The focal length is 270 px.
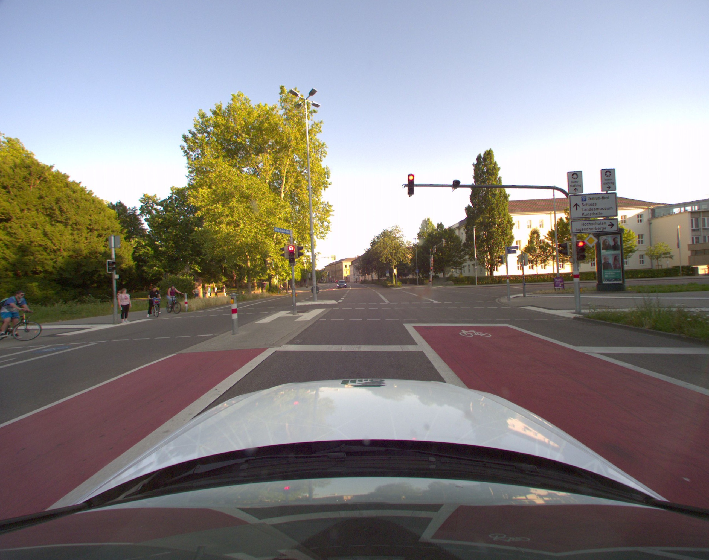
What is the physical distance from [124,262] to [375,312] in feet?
111

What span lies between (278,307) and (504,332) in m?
13.6

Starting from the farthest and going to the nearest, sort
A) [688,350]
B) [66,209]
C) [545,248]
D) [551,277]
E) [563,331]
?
1. [545,248]
2. [551,277]
3. [66,209]
4. [563,331]
5. [688,350]

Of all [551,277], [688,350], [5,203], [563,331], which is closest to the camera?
[688,350]

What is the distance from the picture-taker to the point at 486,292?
25.4m

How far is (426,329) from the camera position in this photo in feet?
26.0

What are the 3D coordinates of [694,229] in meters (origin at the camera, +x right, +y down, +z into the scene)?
(59.60, -8.57, 47.13)

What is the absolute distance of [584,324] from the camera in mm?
8713

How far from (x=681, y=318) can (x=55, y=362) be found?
1524cm

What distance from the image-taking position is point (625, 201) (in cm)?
5550

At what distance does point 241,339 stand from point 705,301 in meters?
18.4

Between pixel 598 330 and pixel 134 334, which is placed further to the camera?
pixel 134 334

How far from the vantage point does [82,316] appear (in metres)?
16.3

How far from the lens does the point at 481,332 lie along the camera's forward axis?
741 centimetres

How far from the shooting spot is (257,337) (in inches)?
294

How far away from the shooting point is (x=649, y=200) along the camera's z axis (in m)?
54.8

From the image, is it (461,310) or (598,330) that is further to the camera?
(461,310)

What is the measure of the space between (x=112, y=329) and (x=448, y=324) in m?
14.3

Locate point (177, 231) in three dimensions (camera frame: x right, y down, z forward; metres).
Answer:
(-28.81, -7.30, 41.95)

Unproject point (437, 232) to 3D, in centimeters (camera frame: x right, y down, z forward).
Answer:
(1409, -827, 4803)

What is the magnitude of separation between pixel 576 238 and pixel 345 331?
152 feet

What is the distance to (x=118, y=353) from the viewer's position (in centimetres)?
656

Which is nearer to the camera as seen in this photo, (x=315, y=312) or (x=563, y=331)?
(x=563, y=331)
